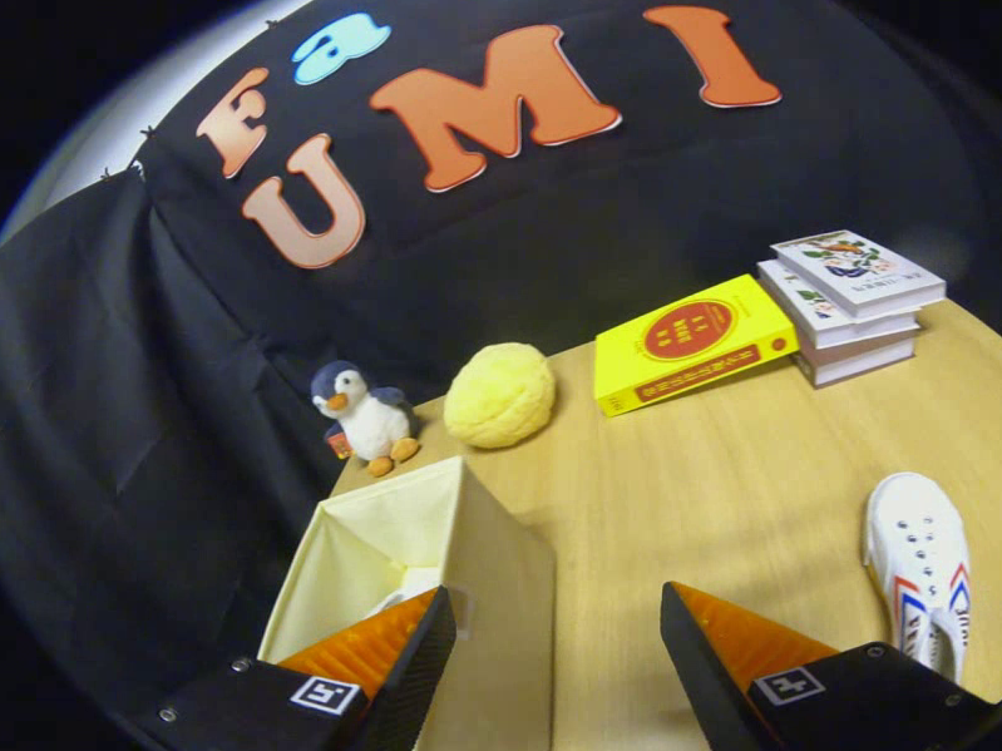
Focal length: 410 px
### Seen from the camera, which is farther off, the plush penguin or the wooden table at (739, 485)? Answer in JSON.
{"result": "plush penguin"}

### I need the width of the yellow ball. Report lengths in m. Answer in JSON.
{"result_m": 0.146}

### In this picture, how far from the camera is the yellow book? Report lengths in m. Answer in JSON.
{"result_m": 0.476}

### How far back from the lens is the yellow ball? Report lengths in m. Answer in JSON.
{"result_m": 0.514}

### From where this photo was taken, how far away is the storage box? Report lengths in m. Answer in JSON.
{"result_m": 0.260}

